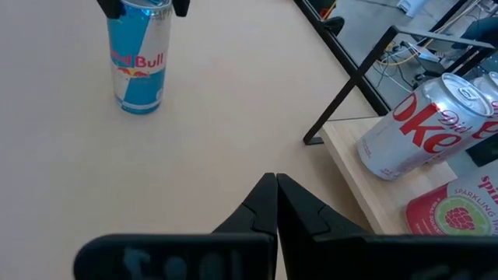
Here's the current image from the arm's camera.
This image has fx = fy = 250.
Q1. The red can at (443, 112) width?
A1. Roughly 64 millimeters.

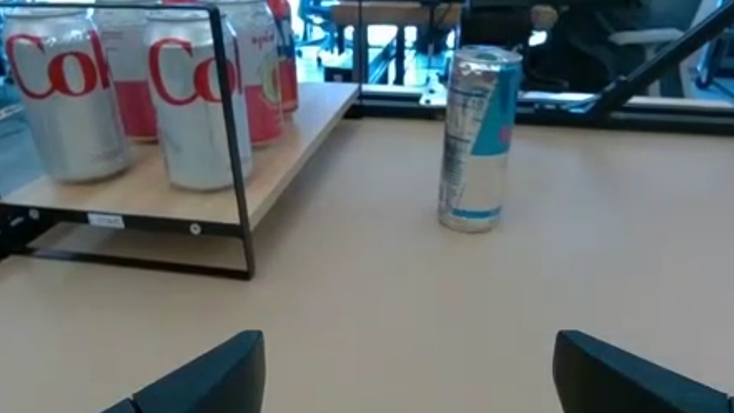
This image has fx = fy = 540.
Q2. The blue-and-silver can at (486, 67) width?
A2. Roughly 52 millimeters.

